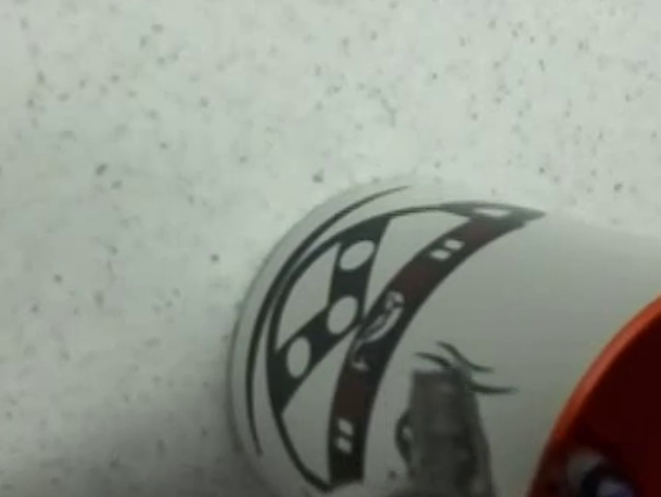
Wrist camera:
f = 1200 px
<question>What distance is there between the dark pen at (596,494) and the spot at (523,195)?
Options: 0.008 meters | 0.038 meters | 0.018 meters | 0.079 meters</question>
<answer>0.079 meters</answer>
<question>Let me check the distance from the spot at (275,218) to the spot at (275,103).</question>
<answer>0.024 meters</answer>
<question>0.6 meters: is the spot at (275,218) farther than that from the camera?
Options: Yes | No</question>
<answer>No</answer>
